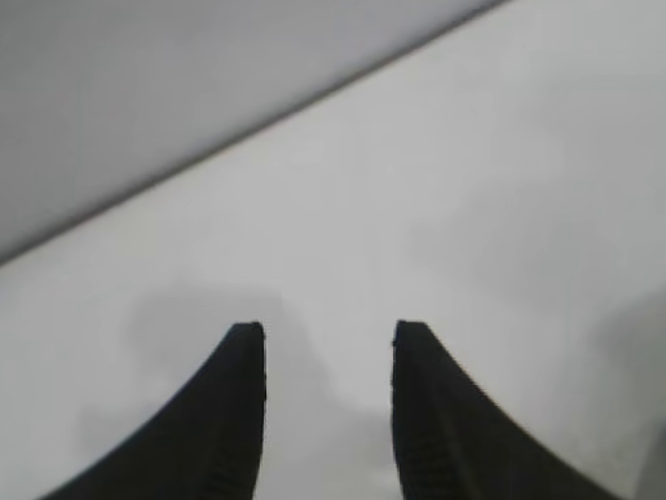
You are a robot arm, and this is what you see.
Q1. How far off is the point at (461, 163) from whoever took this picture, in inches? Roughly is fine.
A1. Roughly 15 inches.

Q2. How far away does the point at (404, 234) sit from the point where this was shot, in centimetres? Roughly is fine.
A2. Depth: 37 centimetres.

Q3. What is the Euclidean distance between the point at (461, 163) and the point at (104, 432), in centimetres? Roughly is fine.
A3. Close to 24 centimetres.

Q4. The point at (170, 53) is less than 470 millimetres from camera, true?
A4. Yes.

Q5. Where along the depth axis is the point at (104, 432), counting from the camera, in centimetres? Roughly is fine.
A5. Around 35 centimetres.

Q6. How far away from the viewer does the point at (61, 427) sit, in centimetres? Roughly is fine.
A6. I'd estimate 35 centimetres.

